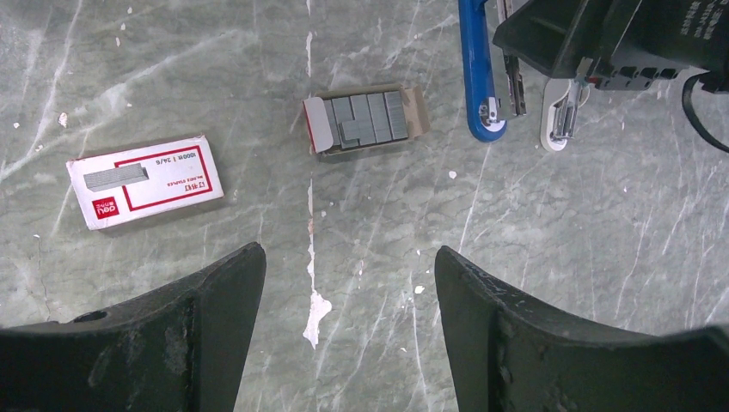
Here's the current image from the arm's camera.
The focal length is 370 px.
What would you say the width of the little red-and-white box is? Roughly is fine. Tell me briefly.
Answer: Looks like 4 centimeters.
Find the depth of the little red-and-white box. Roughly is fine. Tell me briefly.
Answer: I'd say 20 centimeters.
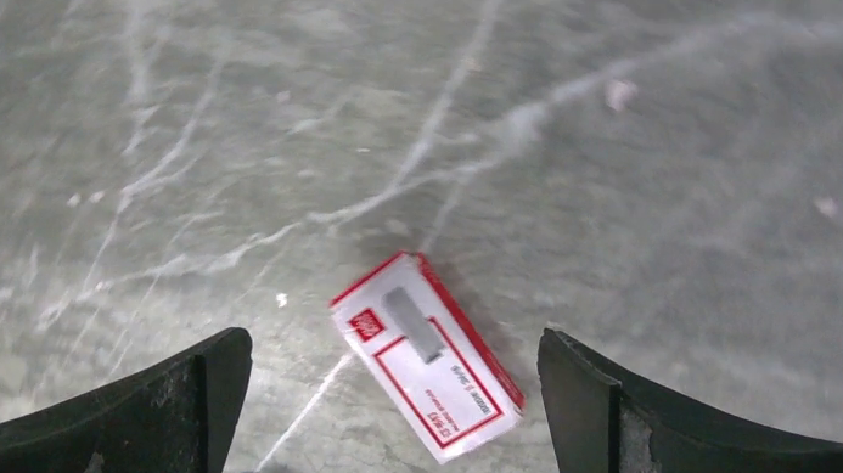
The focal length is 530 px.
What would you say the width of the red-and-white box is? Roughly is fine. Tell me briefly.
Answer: Looks like 4 centimeters.
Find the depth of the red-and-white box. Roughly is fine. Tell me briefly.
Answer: I'd say 19 centimeters.
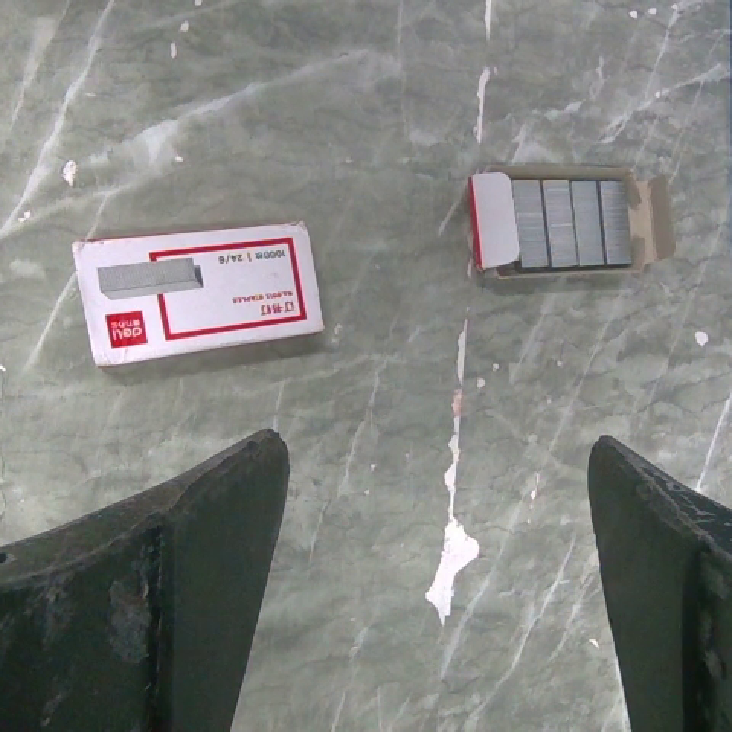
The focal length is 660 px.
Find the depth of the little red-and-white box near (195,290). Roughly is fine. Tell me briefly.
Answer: I'd say 20 centimeters.
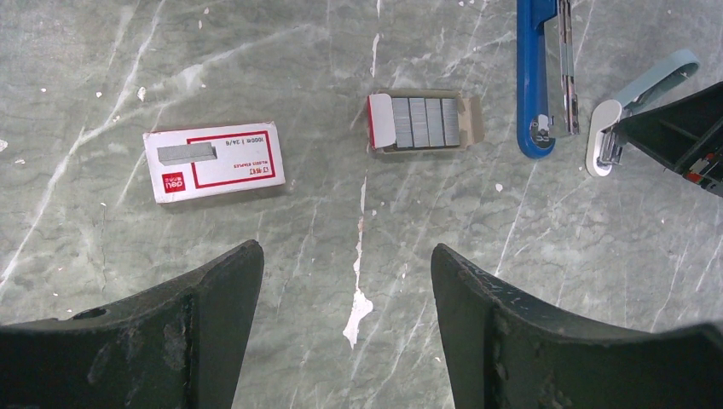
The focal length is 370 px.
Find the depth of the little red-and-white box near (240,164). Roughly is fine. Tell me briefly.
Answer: I'd say 20 centimeters.
